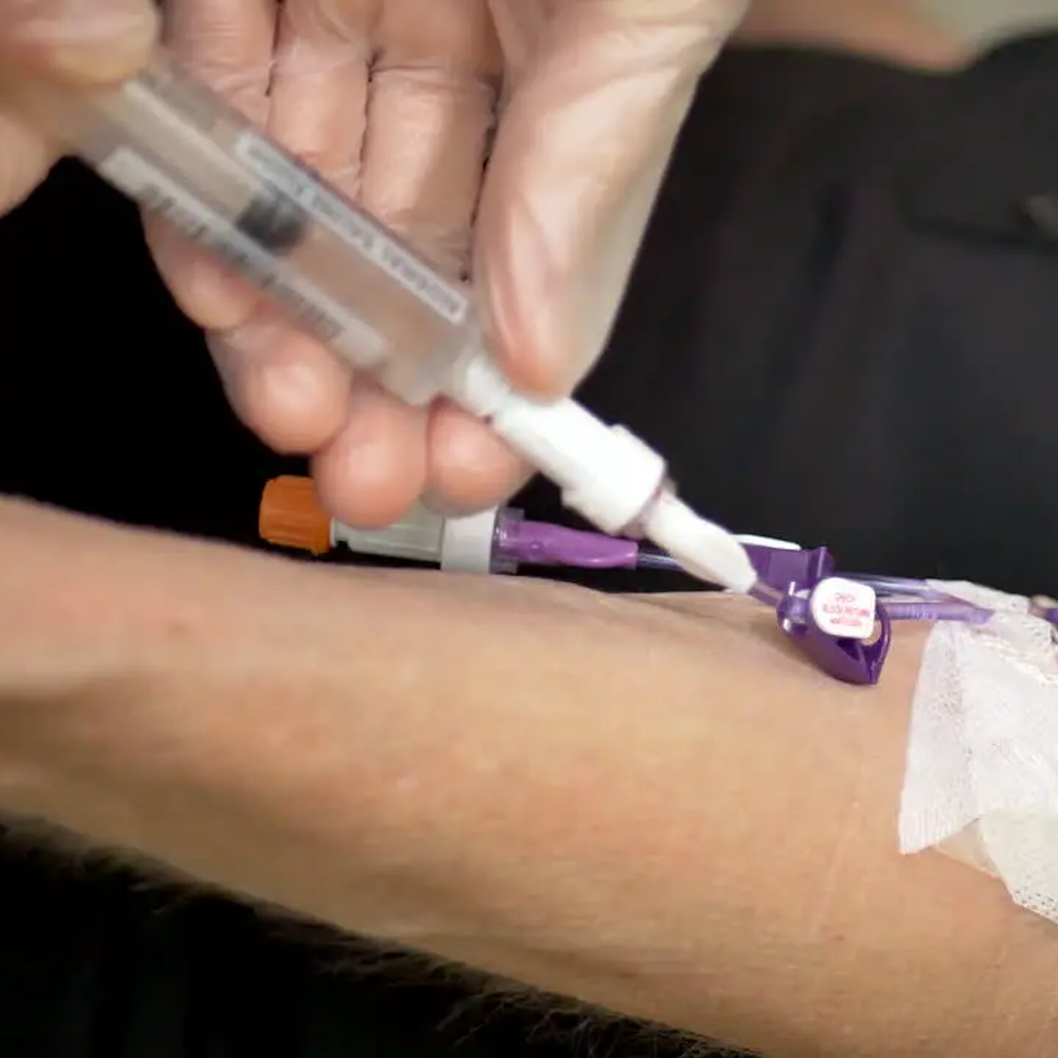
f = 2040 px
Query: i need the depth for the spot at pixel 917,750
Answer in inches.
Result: 11 in
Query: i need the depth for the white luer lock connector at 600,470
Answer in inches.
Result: 12 in
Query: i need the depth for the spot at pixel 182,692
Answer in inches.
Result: 10 in
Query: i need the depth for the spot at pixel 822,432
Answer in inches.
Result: 13 in
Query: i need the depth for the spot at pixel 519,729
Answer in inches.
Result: 11 in
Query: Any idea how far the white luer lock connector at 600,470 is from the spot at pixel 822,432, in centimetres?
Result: 6 cm
